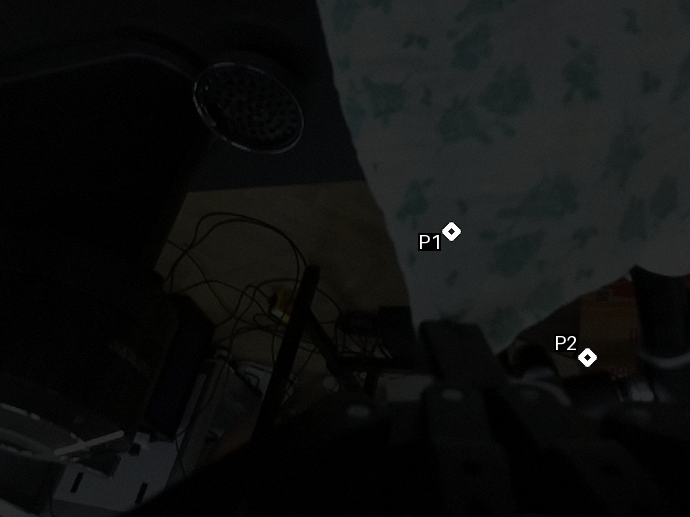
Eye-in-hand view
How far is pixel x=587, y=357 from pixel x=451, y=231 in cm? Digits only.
169.9
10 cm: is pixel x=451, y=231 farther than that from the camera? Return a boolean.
true
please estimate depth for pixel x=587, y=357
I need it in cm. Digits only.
173.5
